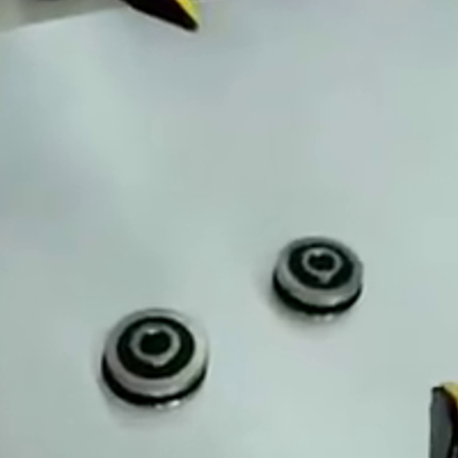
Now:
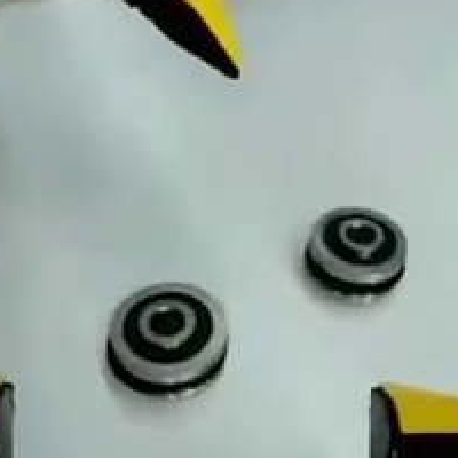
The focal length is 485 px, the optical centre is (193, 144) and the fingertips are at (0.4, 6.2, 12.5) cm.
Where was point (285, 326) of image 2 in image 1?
[256, 345]
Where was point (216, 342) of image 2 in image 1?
[198, 359]
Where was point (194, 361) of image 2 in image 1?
[180, 376]
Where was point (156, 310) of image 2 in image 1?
[145, 332]
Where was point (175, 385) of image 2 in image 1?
[163, 397]
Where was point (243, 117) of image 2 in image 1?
[210, 141]
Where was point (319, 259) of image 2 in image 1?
[285, 285]
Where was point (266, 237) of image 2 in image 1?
[236, 261]
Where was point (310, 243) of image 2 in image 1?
[276, 270]
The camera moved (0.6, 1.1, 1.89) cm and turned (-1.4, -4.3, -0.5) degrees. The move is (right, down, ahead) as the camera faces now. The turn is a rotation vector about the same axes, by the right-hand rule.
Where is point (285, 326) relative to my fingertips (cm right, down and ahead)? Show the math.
Same point in image 1: (256, 345)
Lens distortion: too large to triangulate
Estimated depth ≈ 17.6 cm
Right of the camera ≈ 3.5 cm
Down from the camera ≈ 7.0 cm
From the fingertips = (right, down, depth) - fingertips = (3.5, 7.0, 17.6) - (0.4, 6.2, 12.5) = (3.1, 0.8, 5.1) cm
Would the fingertips close on that exact spot? no
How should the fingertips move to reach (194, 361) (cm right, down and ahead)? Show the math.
Same point in image 1: (180, 376)
Lens distortion: too large to triangulate
Estimated depth ≈ 14.8 cm
Right of the camera ≈ 0.0 cm
Down from the camera ≈ 7.1 cm
From the fingertips = (right, down, depth) - fingertips = (0.0, 7.1, 14.8) - (0.4, 6.2, 12.5) = (-0.4, 0.9, 2.3) cm
Would the fingertips close on that exact spot? no
